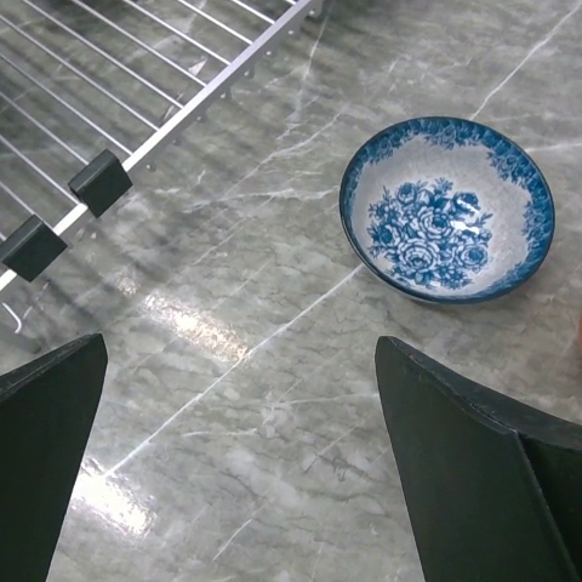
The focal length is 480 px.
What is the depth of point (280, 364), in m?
0.303
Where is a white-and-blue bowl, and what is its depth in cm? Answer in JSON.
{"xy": [448, 206], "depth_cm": 31.5}
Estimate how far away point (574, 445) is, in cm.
6.7
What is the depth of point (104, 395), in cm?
30.5
